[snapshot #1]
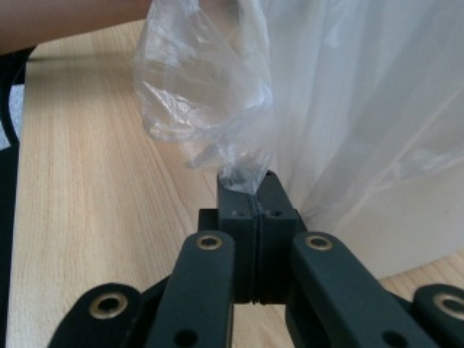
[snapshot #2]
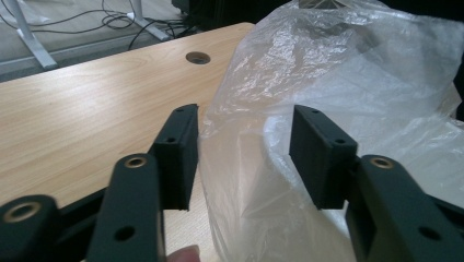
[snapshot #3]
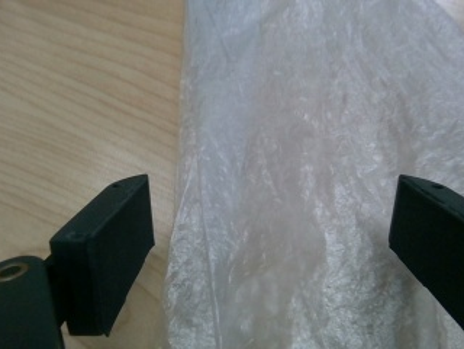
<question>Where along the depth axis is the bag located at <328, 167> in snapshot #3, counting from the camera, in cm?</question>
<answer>12.0</answer>
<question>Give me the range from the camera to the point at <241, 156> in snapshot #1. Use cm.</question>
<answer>10.8</answer>
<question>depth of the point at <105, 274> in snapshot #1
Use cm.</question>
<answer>14.6</answer>
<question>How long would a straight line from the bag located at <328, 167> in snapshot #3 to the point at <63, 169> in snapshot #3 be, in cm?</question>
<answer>10.4</answer>
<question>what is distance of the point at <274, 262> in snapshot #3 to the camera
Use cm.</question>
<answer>10.3</answer>
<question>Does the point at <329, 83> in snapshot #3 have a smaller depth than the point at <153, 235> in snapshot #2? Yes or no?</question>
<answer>no</answer>
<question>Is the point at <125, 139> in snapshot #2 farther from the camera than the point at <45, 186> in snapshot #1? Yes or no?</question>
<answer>yes</answer>
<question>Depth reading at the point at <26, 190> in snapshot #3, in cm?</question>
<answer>12.1</answer>
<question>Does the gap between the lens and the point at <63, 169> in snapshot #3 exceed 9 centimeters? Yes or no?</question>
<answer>yes</answer>
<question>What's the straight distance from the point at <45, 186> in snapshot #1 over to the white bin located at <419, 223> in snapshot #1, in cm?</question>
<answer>19.0</answer>
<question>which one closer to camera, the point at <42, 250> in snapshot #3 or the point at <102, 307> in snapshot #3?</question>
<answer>point at <102, 307> in snapshot #3</answer>
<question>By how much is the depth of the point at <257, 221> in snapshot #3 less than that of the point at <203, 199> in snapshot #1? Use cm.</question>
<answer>7.0</answer>
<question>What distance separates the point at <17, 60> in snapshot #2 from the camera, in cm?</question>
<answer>130.0</answer>
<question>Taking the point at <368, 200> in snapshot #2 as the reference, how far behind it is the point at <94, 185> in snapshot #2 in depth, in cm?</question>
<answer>18.3</answer>
